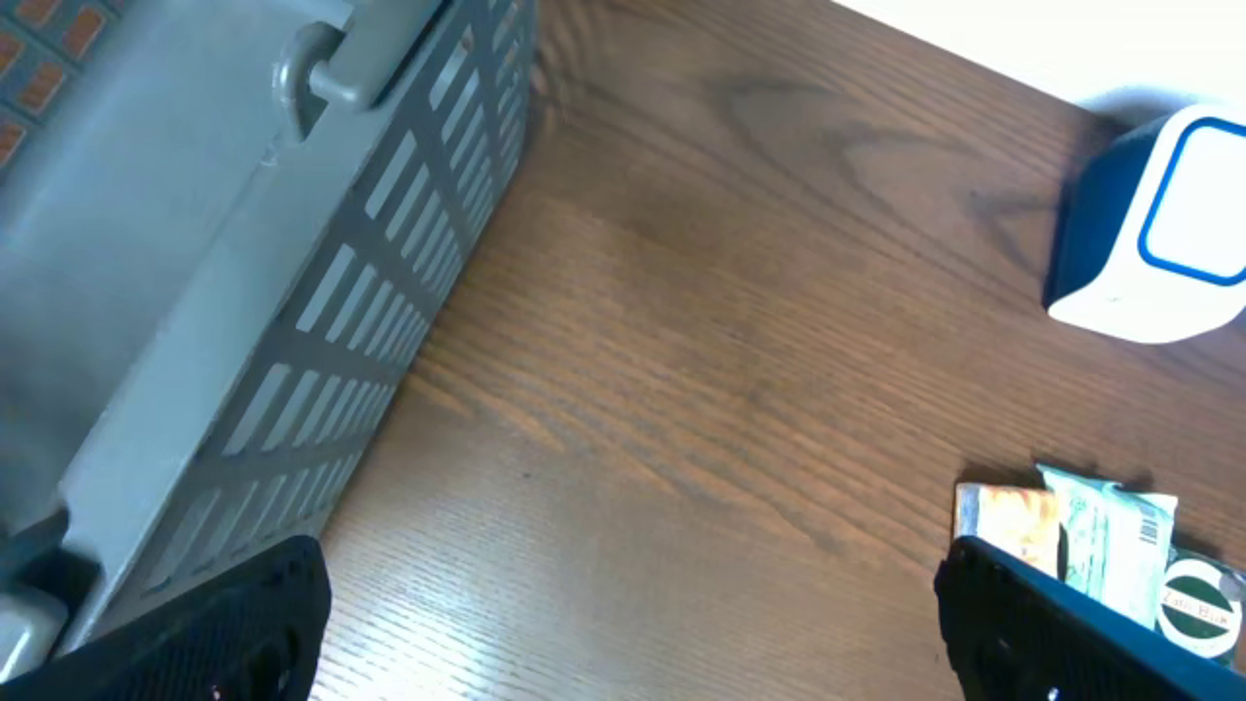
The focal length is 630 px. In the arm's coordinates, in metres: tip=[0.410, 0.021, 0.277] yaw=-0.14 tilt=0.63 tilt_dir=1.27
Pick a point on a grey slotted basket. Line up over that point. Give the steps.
Grey slotted basket: at (248, 495)
Going straight down, the gripper lands at: (567, 487)
Error right in the picture ≈ -0.100 m
Error up in the picture ≈ 0.004 m
Picture right, in the arm's axes = (cos(yaw), sin(yaw)) = (cos(-0.14), sin(-0.14)) = (0.990, -0.140)
Picture up, in the arm's axes = (-sin(yaw), cos(yaw)) = (0.140, 0.990)
Move = error right · picture right + error up · picture up = -0.100 · (0.990, -0.140) + 0.004 · (0.140, 0.990) = (-0.098, 0.018) m
New position = tip + move = (0.410, 0.021) + (-0.098, 0.018) = (0.312, 0.039) m
Distance to move = √((-0.098)² + 0.018²) = 0.100 m
Lined up before the move (within 0.02 m)? 0.100 ≥ 0.02, so no
